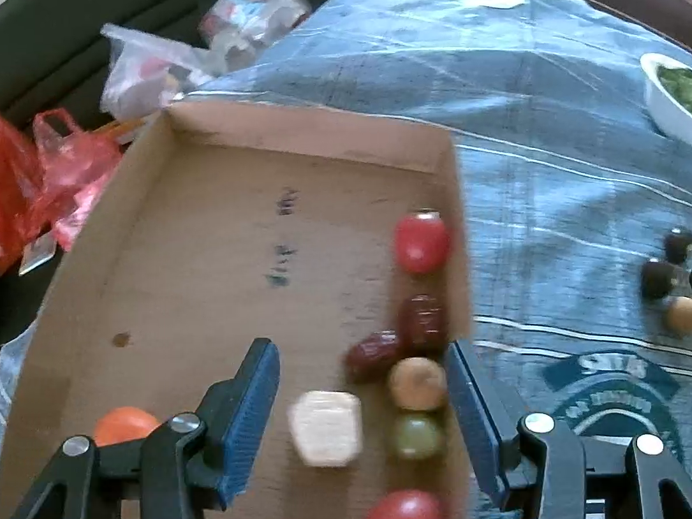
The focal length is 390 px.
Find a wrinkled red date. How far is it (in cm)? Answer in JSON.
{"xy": [368, 359], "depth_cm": 17.7}
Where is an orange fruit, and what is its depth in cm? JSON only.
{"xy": [127, 422], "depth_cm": 13.4}
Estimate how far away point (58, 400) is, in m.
0.151
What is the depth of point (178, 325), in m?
0.190
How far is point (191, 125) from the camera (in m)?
0.254
